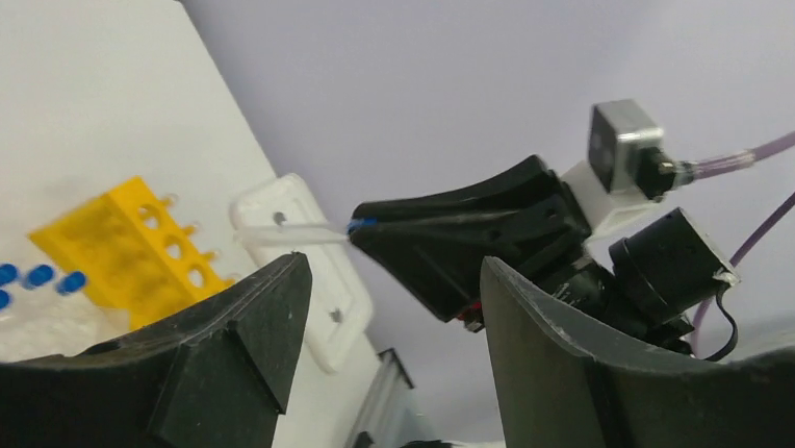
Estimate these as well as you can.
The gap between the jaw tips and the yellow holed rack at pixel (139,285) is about 375 mm.
